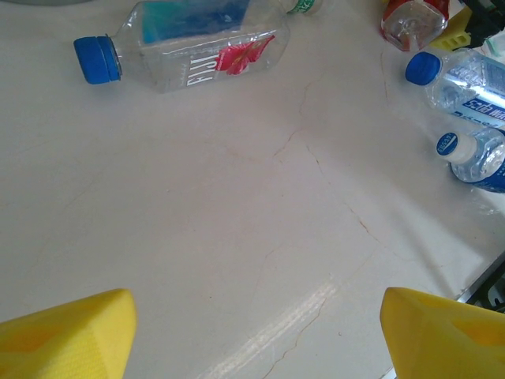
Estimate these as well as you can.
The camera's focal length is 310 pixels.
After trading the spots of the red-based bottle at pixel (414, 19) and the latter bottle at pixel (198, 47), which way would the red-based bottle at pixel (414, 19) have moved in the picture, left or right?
left
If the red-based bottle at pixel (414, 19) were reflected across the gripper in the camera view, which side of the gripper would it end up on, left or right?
left
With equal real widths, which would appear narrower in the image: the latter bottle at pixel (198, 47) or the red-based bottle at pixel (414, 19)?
the red-based bottle
